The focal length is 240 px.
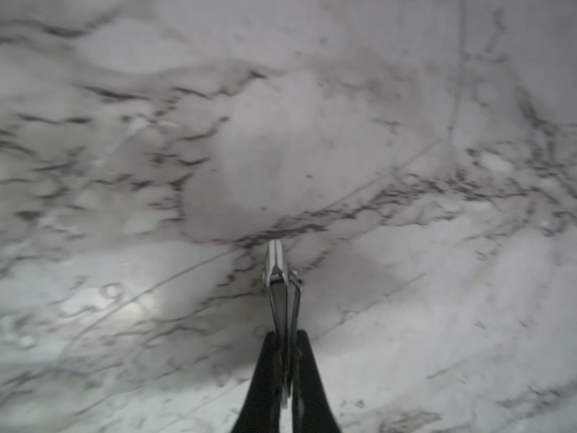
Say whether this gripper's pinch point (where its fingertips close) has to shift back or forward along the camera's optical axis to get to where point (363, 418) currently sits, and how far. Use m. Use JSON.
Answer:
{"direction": "forward", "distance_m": 0.024}

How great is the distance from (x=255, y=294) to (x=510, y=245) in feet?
0.409

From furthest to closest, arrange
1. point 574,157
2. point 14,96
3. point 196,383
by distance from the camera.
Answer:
point 574,157, point 196,383, point 14,96

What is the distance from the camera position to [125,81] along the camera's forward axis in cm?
6.7

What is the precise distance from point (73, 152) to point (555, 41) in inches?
7.13

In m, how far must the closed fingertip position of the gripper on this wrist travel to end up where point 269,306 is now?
0.018

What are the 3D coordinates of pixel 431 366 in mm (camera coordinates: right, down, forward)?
(72, 70, 125)

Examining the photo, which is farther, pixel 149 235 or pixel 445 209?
pixel 445 209

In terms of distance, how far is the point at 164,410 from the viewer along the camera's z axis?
0.305ft

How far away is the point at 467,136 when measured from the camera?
99 mm

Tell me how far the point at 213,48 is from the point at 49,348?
3.99 inches

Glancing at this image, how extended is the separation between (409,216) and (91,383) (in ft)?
0.426

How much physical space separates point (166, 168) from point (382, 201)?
78 mm

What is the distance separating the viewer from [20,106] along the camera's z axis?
62 mm

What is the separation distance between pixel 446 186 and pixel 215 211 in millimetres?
93

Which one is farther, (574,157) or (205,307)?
(574,157)

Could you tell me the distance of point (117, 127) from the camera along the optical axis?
0.069m

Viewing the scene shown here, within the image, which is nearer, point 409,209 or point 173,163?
point 173,163

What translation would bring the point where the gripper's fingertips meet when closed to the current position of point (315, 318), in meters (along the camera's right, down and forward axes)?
(0.011, -0.010, 0.004)

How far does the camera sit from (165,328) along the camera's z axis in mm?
86

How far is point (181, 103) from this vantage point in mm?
71

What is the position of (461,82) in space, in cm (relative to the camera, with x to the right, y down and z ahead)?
(6.6, -4.8, 9.3)

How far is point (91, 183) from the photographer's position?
0.070 m

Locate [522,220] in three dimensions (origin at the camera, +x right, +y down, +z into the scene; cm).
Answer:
(11.2, 0.2, 11.7)

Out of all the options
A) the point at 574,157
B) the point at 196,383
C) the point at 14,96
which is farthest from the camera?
the point at 574,157

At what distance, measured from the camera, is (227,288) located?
0.088 meters

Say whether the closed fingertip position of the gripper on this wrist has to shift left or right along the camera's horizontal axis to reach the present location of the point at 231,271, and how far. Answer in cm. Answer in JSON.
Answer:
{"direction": "left", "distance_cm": 2.0}
